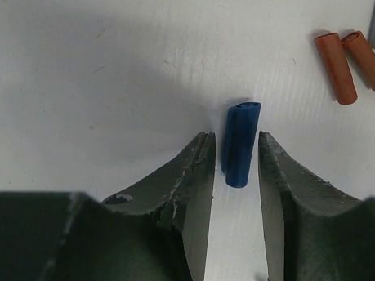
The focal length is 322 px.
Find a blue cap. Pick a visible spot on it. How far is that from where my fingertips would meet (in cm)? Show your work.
Where the fingertips would meet: pixel (235, 139), depth ≈ 14.9 cm
Blue cap: pixel (240, 130), depth ≈ 15.0 cm
Forward = object depth − fingertip depth = 15.0 − 14.9 = 0.1 cm
Right of the fingertips ≈ 0.3 cm
Down from the fingertips ≈ -0.4 cm
Total distance = √(forward² + right² + down²) = √(0.1² + 0.3² + (-0.4)²) = 0.5 cm
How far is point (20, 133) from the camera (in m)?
0.120
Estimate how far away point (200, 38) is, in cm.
14.1
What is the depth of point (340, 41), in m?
0.162
